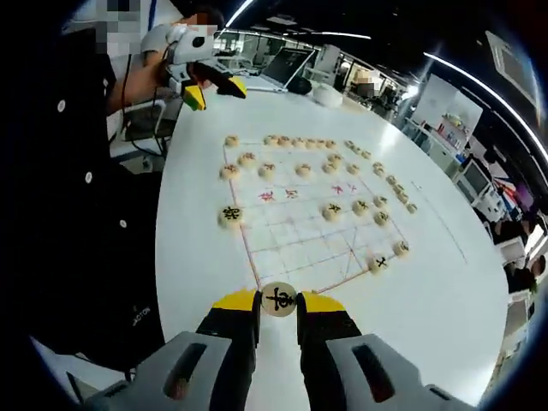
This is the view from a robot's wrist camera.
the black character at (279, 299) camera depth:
113 millimeters.
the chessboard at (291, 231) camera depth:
212 millimeters.
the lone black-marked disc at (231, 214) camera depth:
196 millimeters.
